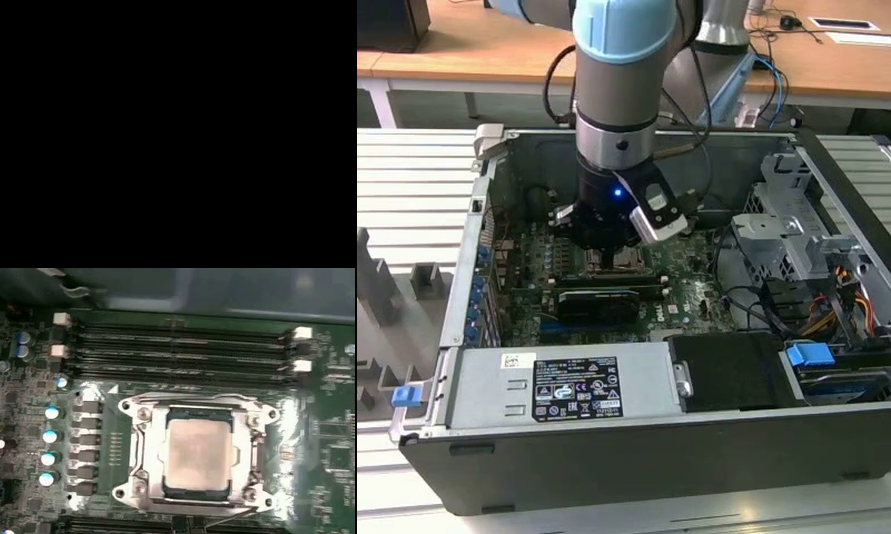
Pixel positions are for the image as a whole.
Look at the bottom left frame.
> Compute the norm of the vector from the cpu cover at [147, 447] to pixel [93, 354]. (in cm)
6.9
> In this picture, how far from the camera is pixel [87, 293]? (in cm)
18.9
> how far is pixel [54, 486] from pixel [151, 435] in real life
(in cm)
7.0
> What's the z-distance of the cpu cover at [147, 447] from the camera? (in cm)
19.1
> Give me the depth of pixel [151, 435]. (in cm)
19.2
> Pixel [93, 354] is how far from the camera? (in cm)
19.9
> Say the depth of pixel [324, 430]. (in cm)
20.2
